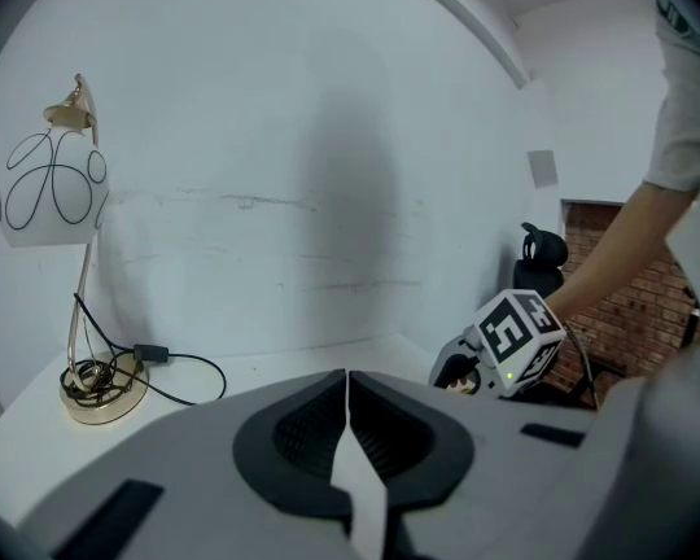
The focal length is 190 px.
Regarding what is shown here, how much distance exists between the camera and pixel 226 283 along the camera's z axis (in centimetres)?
31.1

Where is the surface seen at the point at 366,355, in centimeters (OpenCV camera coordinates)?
(3.6, 16.6, 41.3)

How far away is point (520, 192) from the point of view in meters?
0.774

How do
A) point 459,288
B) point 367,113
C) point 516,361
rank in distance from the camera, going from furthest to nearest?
point 459,288
point 367,113
point 516,361

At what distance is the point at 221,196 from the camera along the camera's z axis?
27.6 cm

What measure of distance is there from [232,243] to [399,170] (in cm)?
39.2

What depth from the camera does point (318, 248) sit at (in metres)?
0.373

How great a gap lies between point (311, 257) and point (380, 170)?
0.245m

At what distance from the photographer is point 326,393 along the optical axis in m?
0.080

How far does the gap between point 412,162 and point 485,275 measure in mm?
549

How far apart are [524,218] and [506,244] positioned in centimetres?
30.6

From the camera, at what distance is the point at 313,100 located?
29.6 centimetres

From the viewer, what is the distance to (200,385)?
25.0 centimetres

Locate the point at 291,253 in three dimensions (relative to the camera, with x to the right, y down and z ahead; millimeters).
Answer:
(-110, -49, 352)

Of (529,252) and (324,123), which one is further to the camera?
(529,252)

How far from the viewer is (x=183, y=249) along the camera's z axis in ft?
0.875

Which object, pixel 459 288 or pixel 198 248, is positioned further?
pixel 459 288

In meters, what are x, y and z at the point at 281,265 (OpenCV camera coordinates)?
(-0.126, -0.027, 0.349)

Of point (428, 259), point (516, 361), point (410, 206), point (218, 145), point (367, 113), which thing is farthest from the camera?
point (428, 259)

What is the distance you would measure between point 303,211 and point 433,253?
0.372m

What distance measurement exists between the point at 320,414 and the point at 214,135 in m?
0.407

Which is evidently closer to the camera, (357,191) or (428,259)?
(357,191)

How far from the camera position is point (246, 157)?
0.278 m
